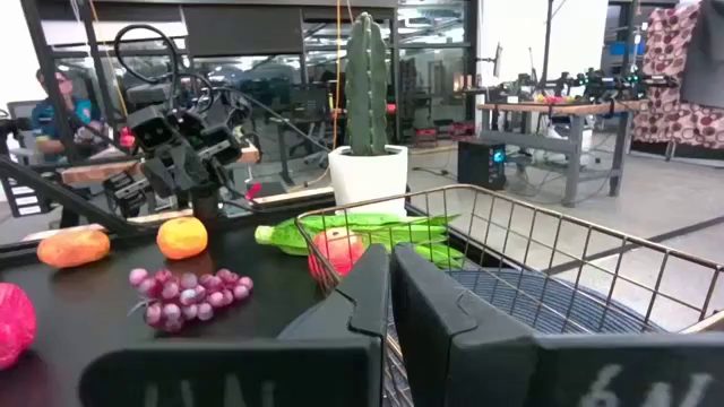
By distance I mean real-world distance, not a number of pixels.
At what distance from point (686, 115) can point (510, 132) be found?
2.083 metres

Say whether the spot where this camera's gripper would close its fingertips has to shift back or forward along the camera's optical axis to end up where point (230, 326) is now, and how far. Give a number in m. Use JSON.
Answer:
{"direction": "forward", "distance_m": 0.300}

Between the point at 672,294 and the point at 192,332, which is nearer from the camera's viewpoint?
the point at 192,332

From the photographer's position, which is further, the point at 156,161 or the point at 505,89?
the point at 505,89

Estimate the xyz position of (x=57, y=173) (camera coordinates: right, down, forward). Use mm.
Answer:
(-1274, -114, 1528)

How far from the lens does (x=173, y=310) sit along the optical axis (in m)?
0.392

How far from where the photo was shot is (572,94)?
3.241 m

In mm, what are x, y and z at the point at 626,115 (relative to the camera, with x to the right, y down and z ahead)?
(2345, -746, 3190)

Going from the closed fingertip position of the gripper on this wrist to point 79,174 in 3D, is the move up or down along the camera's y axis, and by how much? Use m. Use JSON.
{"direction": "up", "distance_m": 0.127}

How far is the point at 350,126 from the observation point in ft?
2.045

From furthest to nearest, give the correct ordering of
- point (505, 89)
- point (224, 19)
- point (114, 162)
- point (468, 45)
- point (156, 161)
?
point (468, 45) → point (224, 19) → point (505, 89) → point (114, 162) → point (156, 161)

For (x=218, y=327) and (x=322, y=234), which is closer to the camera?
(x=218, y=327)

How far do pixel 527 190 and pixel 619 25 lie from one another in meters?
2.641

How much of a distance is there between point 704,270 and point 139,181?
280.6 centimetres

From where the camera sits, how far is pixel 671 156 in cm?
424.6

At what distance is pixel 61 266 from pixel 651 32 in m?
5.549

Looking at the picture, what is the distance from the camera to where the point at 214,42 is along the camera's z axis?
4.394m

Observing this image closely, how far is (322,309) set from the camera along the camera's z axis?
0.067 metres

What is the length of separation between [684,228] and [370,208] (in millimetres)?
3112

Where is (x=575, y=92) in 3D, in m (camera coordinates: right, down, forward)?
(1.922, -0.968, 3.239)

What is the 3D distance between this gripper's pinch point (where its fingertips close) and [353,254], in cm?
36.2

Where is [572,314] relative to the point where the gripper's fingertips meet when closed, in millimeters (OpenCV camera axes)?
(210, 100, 267)

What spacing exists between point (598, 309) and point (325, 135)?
461.2 centimetres

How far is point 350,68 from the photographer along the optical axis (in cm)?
59.2

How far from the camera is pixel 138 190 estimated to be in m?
0.525

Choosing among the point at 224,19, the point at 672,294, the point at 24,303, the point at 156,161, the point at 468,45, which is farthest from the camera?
the point at 468,45

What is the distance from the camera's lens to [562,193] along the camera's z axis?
3465mm
